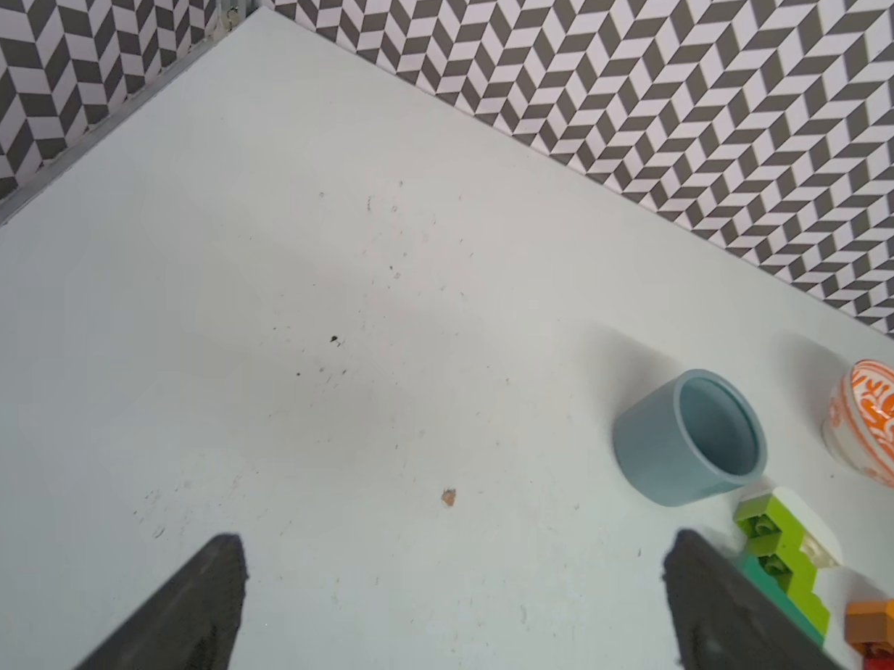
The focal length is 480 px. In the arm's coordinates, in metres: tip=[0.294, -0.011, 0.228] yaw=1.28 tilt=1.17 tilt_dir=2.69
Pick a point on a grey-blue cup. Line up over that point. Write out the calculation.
Grey-blue cup: pixel (661, 447)
Spot straight below the gripper: (288, 629)
Error right in the image ≈ 0.230 m
Error up in the image ≈ 0.100 m
Image right, in the arm's axes = (cos(yaw), sin(yaw)) = (cos(1.28), sin(1.28)) = (0.287, 0.958)
Image up, in the arm's axes = (-sin(yaw), cos(yaw)) = (-0.958, 0.287)
Move = error right · image right + error up · image up = 0.230 · (0.287, 0.958) + 0.100 · (-0.958, 0.287) = (-0.030, 0.249) m
Goal = tip + move = (0.294, -0.011) + (-0.030, 0.249) = (0.264, 0.238) m
Length of the move = √((-0.030)² + 0.249²) = 0.251 m
Lined up before the move (within 0.02 m)? 0.251 ≥ 0.02, so no
